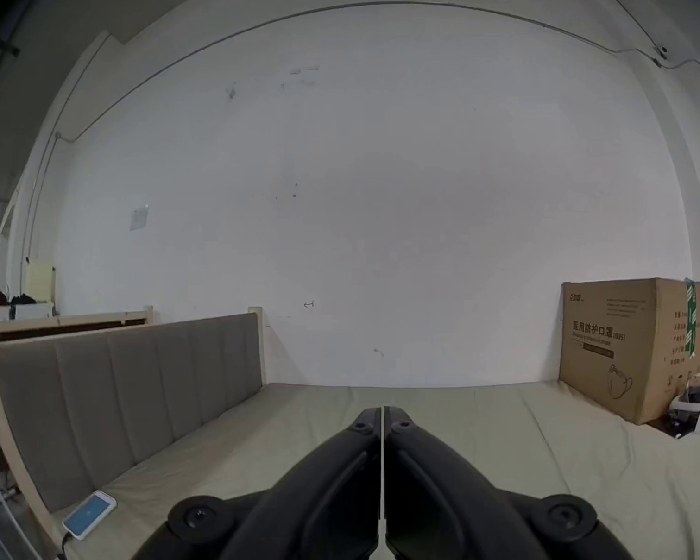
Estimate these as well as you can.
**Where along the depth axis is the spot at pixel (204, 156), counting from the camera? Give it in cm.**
145cm

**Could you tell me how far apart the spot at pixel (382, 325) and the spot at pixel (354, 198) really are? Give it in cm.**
62cm

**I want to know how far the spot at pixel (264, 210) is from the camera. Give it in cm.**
133cm

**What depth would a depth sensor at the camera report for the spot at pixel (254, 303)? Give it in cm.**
131cm

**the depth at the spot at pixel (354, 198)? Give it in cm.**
124cm

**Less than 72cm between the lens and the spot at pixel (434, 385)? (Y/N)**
N

